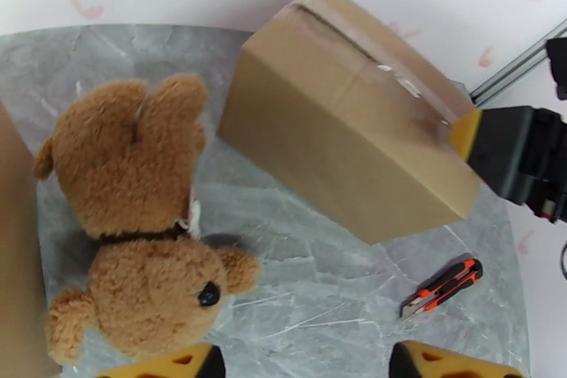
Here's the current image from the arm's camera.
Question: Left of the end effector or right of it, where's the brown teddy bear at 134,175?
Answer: left

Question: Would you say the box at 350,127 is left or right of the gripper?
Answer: right

